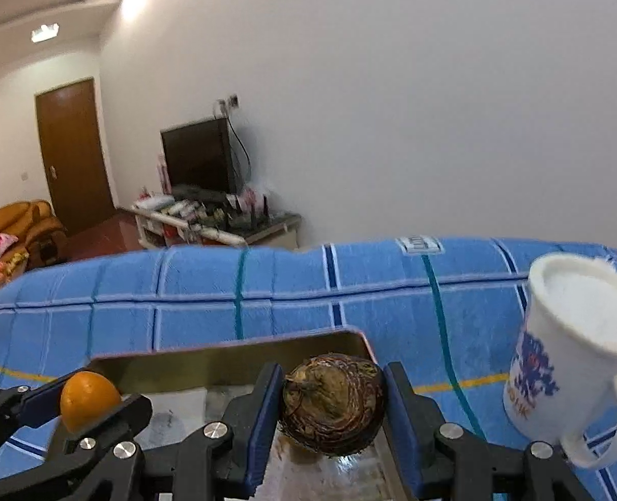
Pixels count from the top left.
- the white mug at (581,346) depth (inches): 3.8
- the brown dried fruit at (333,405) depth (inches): 3.7
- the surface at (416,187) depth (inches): 44.0
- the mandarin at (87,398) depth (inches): 4.2
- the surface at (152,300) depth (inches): 9.7
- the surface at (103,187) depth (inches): 143.0
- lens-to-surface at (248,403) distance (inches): 3.4
